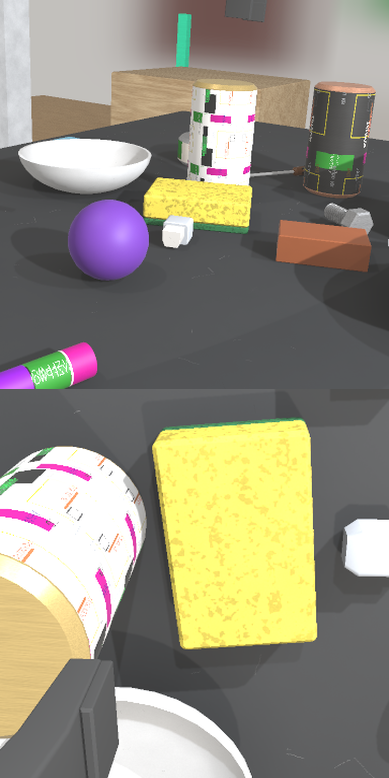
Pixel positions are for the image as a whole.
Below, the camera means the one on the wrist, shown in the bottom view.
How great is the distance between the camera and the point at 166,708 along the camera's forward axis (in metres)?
0.302

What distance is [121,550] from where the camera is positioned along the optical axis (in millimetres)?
246

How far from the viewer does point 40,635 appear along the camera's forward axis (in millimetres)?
190

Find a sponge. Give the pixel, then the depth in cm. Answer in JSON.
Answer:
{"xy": [239, 531], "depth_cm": 27.1}

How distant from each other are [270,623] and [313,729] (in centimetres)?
9.0

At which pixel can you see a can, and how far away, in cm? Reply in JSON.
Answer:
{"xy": [18, 589], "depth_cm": 18.4}

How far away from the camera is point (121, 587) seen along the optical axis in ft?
0.800

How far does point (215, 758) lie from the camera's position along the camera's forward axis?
348 mm

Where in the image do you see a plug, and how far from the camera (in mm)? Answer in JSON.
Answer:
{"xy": [384, 549], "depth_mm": 279}

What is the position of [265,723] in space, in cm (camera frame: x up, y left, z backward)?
(-7.6, -3.8, -34.7)

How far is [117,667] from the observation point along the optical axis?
33.9 cm

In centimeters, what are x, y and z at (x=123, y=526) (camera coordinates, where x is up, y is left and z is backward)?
(2.2, 2.7, -25.7)

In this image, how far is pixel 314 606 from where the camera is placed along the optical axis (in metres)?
0.284

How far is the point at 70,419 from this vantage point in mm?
285
